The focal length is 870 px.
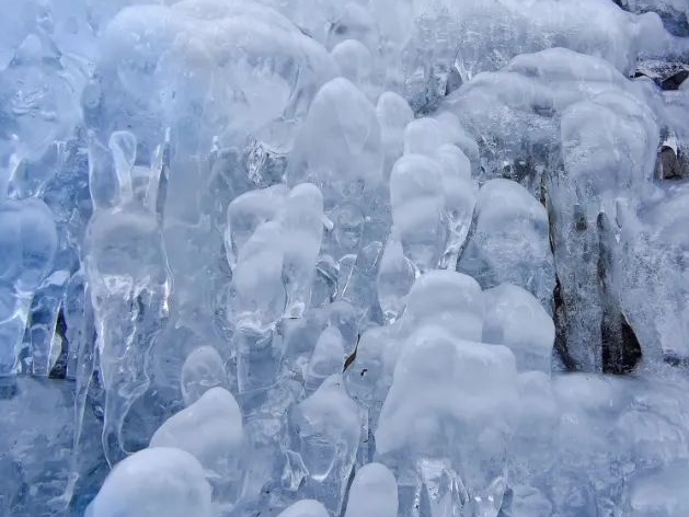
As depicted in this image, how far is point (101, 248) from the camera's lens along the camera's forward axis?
233 cm

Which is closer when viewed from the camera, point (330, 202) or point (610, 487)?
point (610, 487)

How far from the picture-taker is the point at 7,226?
8.07 ft

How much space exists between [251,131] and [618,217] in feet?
3.89

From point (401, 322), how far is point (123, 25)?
1102 mm

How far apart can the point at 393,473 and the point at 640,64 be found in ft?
7.84

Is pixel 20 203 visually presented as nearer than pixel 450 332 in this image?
No

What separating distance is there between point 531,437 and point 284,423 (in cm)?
66

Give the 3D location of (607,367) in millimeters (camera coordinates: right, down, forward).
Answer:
(837, 347, 2735)

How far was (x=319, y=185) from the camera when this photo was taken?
104 inches

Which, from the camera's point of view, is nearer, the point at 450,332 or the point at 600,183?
the point at 450,332

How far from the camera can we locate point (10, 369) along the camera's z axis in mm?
2587

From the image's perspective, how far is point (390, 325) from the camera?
7.96 ft

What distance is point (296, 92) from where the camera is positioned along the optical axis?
262cm

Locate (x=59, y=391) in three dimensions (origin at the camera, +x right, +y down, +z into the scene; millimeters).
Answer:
(-829, 388, 2649)

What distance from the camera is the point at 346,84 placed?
255cm

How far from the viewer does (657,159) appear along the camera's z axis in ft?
10.1

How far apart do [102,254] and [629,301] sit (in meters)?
1.56

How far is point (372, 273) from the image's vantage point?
2.73 m

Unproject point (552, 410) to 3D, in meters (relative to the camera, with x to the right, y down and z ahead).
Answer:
(0.51, 0.37, 2.12)

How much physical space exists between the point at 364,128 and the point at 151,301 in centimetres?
78
